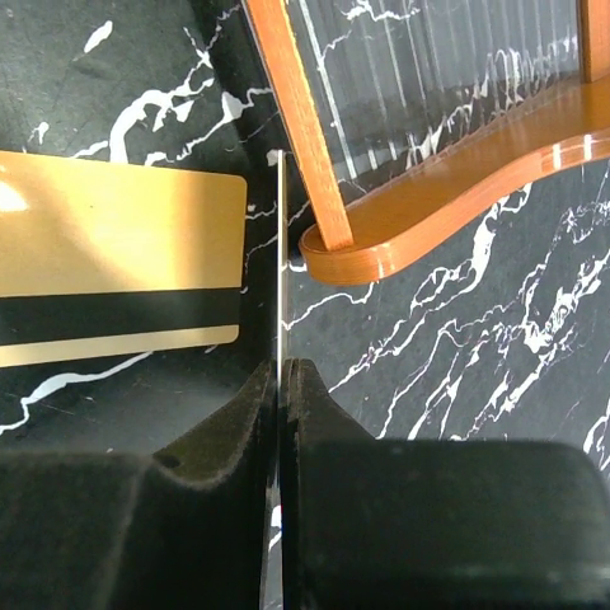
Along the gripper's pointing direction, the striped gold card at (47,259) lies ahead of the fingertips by 1.1cm.
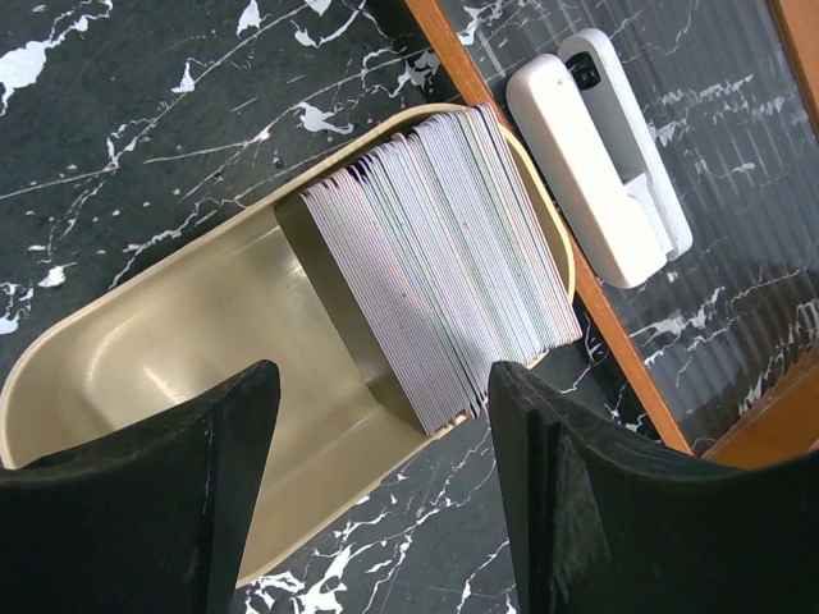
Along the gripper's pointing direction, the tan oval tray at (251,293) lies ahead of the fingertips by 4.5cm.
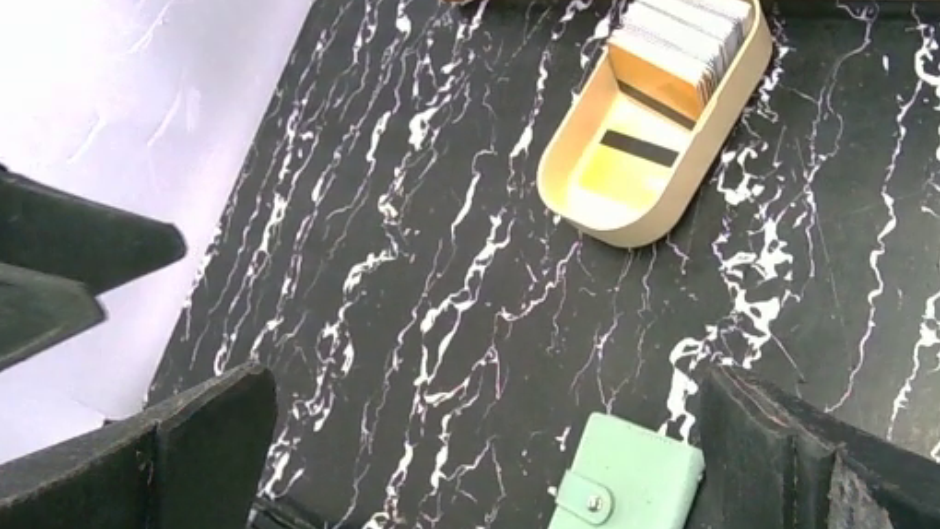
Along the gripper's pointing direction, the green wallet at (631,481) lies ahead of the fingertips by 10.3cm.
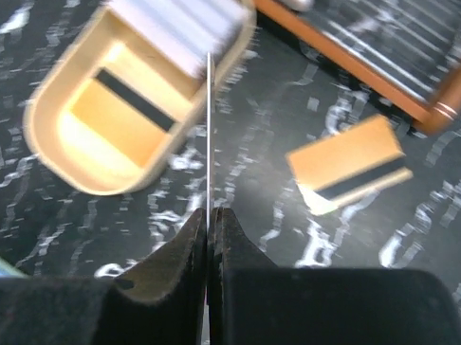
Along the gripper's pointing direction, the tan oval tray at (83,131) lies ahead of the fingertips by 14.2cm.
